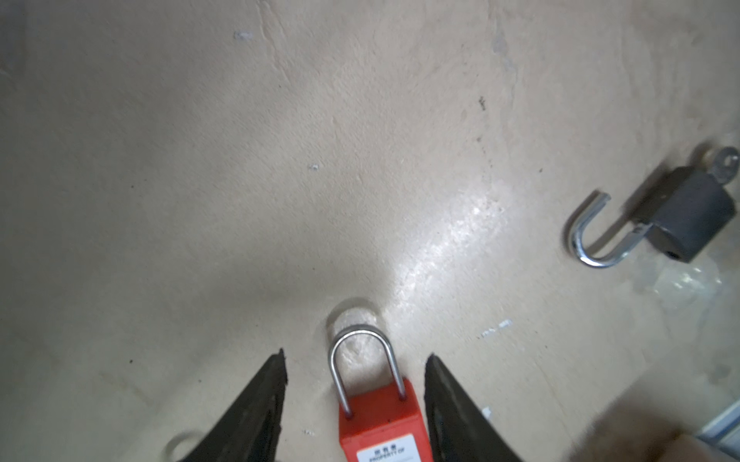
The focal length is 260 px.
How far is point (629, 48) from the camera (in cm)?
11.0
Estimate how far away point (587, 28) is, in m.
0.108
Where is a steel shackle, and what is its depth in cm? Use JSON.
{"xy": [355, 329], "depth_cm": 12.6}
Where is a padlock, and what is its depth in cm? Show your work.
Pixel: (381, 420)
Edge pixels: (339, 400), (413, 390)
Size in pixels = √((413 - 339)² + (400 - 390)²) = 75 px
Physical size ≈ 3.7 cm
Depth = focal length · physical size / size in pixels = 260 · 3.7 / 75 = 12.8 cm
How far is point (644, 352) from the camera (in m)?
0.140
